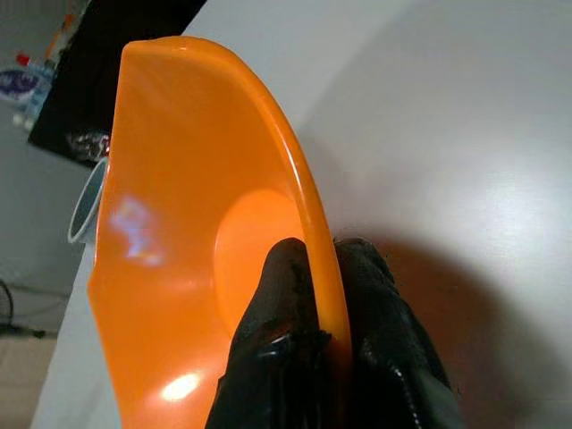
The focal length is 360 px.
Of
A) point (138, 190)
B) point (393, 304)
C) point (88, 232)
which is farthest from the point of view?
point (88, 232)

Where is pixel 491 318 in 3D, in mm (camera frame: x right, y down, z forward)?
(63, 33, 111)

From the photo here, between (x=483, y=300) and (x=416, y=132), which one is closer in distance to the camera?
(x=483, y=300)

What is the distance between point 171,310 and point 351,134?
5.36 inches

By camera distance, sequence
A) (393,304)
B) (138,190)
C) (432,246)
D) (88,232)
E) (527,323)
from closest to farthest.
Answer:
(393,304) < (527,323) < (432,246) < (138,190) < (88,232)

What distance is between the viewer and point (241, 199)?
164 millimetres

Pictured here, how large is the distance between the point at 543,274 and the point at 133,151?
0.163m

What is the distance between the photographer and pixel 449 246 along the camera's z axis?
0.425 feet

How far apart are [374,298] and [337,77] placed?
0.180 meters

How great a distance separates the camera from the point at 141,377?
18.9 cm

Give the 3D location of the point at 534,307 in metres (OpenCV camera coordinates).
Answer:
(0.071, 0.028, 0.103)

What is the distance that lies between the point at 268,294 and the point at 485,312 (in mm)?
81

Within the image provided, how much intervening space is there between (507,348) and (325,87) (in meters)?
0.169

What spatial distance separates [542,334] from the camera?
100 millimetres

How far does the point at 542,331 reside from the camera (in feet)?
0.329

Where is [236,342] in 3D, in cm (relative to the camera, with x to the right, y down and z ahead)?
(-0.9, 2.3, 6.4)

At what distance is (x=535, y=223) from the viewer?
0.365ft

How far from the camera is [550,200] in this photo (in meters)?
0.111

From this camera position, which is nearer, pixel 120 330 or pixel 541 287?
pixel 541 287

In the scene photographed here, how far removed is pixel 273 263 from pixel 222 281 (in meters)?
0.120

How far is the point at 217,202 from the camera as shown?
174 millimetres

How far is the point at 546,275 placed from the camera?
0.341 feet
